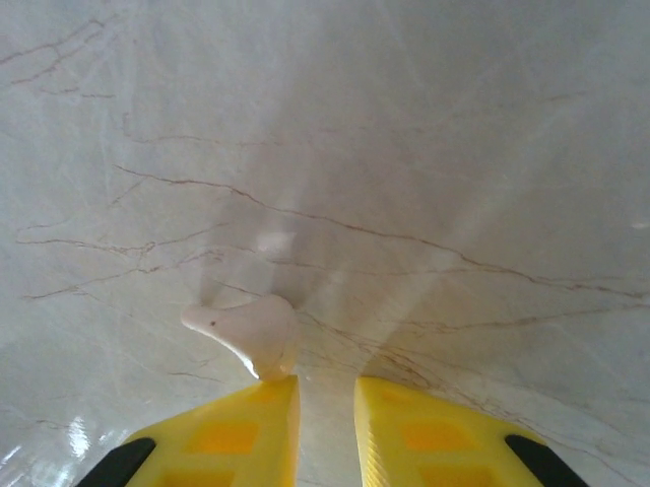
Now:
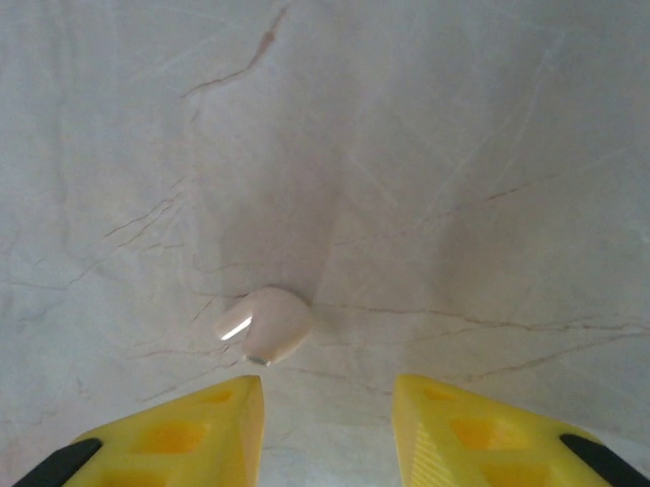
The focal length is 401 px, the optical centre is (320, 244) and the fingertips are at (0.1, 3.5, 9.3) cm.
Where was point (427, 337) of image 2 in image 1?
[408, 272]
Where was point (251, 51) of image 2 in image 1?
out of view
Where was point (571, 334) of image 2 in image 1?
[579, 294]
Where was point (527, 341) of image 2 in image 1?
[524, 296]
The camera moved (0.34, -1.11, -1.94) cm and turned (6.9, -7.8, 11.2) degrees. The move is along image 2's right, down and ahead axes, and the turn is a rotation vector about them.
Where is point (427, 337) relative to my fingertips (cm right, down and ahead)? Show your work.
Match in image 1: (408, 272)
Lens distortion: small
With the camera's turn undone = (408, 272) rotated by (-6.9, 7.8, -11.2) degrees = (478, 299)
Disparity in x = 478 - 427 = 51 px
Pixels from centre = 478 - 320 = 158 px
Depth = (focal length * move right - pixels from centre * move ahead) / disparity = (401 * 0.34 - 158 * (-1.94)) / 51 = (136.34 - (-306.52)) / 51 = 442.86 / 51 = 8.7 cm
Right of the camera = (x - centre x) * depth / focal length = (427 - 320) * 8.7 / 401 = 2.3 cm
Down from the camera = (y - centre y) * depth / focal length = (337 - 244) * 8.7 / 401 = 2.0 cm
Offset = (right, down, depth) - fingertips = (2.3, 2.0, 8.7) - (0.1, 3.5, 9.3) = (2.2, -1.5, -0.6) cm
Would the fingertips close on that exact spot? maybe
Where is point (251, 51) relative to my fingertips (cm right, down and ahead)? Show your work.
Match in image 1: out of view, so can't triangulate
Depth by eye ≈ 7.5 cm
Right of the camera = (x - centre x) * depth / focal length = (251 - 320) * 7.5 / 401 = -1.3 cm
Down from the camera = (y - centre y) * depth / focal length = (51 - 244) * 7.5 / 401 = -3.6 cm
Offset = (right, down, depth) - fingertips = (-1.3, -3.6, 7.5) - (0.1, 3.5, 9.3) = (-1.4, -7.1, -1.8) cm
Would the fingertips close on that exact spot? no
